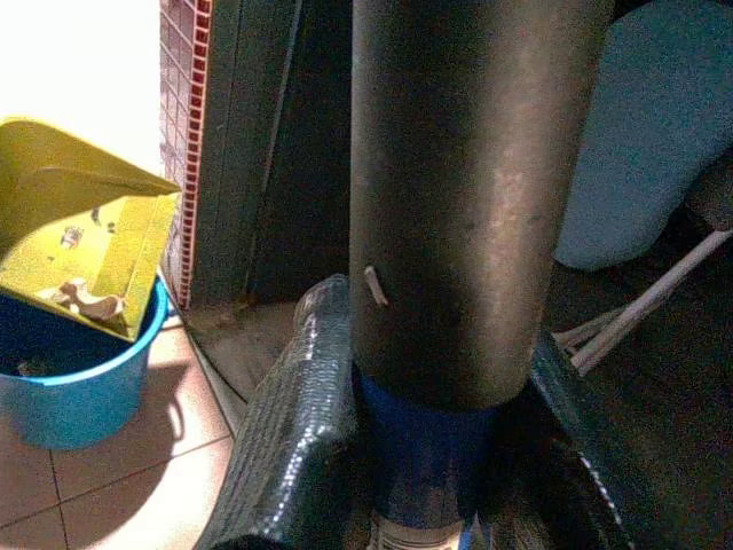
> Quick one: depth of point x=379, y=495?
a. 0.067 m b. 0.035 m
a
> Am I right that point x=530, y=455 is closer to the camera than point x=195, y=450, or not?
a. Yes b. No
a
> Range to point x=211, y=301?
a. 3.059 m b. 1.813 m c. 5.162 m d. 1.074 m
d
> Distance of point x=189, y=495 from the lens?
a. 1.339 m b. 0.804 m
b
